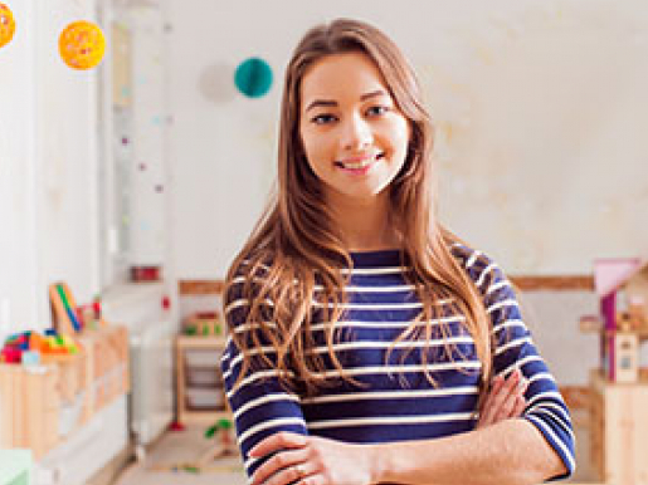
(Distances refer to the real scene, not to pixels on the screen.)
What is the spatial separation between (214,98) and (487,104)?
146 centimetres

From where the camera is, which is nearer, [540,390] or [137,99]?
[540,390]

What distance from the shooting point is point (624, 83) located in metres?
5.92

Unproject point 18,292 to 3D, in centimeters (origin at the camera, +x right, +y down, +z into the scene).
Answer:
(-104, 17, 381)

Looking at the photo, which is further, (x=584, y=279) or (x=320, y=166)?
(x=584, y=279)

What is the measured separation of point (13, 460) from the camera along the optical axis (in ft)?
8.18

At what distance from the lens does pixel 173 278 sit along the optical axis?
236 inches

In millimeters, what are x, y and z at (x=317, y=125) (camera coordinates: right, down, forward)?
(-8, -143, 1360)

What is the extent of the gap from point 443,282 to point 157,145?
14.8 ft

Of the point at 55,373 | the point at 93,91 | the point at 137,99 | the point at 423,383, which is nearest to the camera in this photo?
the point at 423,383

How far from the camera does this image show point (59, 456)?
400 cm

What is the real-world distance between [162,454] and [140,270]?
1.02 meters

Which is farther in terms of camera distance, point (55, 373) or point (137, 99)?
point (137, 99)

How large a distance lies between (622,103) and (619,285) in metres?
1.85

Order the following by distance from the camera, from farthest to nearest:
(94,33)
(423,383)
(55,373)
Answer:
(55,373) > (94,33) > (423,383)

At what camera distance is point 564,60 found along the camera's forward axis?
19.4ft

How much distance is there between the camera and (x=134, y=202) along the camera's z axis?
18.5 feet

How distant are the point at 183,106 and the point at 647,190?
8.22 feet

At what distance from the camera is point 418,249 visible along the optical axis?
1.42m

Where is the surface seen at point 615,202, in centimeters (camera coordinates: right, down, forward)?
(154, -21, 594)

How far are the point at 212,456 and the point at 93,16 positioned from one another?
199 cm

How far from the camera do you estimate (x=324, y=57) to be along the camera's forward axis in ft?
4.50

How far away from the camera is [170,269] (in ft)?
19.6
